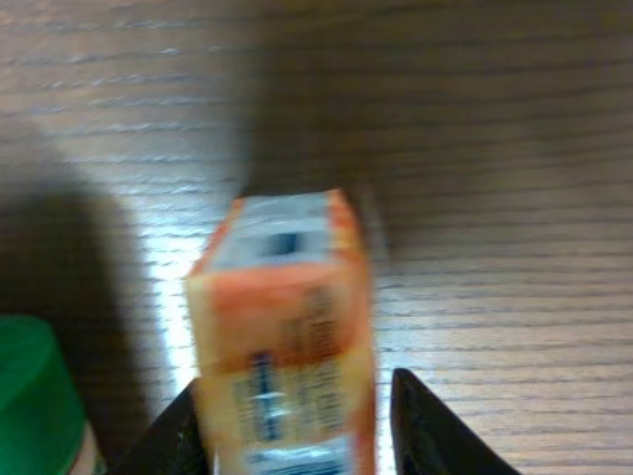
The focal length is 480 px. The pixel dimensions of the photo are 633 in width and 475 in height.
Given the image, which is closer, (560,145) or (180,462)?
(180,462)

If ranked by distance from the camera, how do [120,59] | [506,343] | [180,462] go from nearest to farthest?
[180,462]
[120,59]
[506,343]

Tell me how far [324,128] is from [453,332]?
61 millimetres

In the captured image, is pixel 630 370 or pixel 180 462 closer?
pixel 180 462

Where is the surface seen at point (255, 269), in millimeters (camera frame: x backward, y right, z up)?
(-72, -9, -5)

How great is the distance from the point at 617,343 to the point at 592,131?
0.181 ft

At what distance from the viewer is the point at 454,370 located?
0.412 ft

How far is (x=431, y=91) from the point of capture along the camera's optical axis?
0.344 feet

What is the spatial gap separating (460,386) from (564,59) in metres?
0.082

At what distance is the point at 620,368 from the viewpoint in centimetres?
12.6

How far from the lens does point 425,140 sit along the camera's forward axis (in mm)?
108

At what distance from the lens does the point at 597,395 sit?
0.420 feet

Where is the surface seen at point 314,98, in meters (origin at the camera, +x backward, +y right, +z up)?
(-0.105, -0.001, 0.030)

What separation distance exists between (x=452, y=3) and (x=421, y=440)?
3.33 inches

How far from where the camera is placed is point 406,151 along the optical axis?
0.357 feet

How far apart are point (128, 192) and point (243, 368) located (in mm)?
59

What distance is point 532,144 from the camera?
10.9cm

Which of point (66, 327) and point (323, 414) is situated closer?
point (323, 414)

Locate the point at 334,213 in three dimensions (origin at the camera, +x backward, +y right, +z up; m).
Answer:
(-0.098, 0.004, 0.005)

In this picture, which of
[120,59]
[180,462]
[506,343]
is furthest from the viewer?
[506,343]

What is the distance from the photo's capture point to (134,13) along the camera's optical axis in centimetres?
9.9

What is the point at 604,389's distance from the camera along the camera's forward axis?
128 millimetres
